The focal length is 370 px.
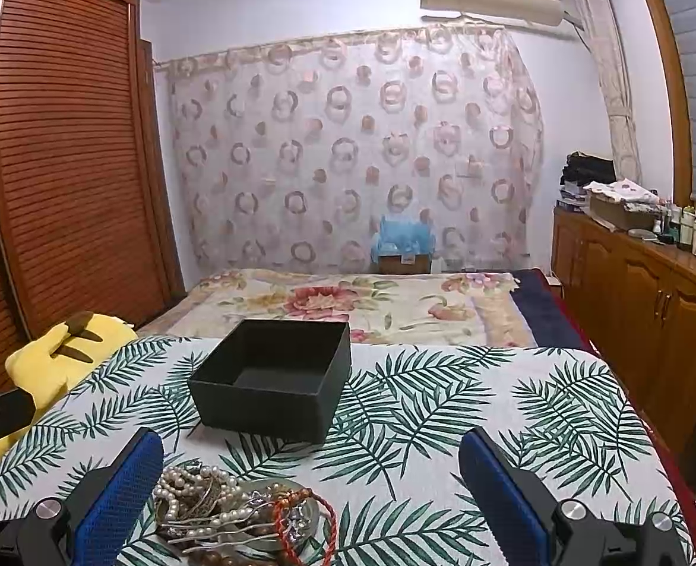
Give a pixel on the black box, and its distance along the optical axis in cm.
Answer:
(274, 379), 39.4 cm

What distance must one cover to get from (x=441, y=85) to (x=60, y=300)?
2137 millimetres

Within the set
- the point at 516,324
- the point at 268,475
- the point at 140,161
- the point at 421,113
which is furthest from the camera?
the point at 421,113

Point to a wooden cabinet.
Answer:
[670, 309]

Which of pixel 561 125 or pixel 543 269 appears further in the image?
pixel 543 269

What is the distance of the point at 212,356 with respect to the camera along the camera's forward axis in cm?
34.8

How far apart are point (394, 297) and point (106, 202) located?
1092 millimetres

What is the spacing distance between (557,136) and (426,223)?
41.54 inches

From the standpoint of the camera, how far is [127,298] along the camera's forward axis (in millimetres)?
1163

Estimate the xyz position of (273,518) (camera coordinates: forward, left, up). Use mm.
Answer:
(194, 45, -148)

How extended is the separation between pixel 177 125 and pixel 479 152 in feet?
6.223

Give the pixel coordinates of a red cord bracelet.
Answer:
(313, 541)

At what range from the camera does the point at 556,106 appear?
181.2 cm

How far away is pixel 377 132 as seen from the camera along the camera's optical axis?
2.045 meters

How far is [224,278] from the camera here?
1.533 m

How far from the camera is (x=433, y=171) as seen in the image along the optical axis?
2083 millimetres

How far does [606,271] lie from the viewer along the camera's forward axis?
145.1cm

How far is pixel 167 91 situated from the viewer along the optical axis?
200.7cm

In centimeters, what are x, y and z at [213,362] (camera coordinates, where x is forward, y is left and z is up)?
(34.9, 13.7, -8.0)

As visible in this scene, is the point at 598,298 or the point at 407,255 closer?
the point at 598,298
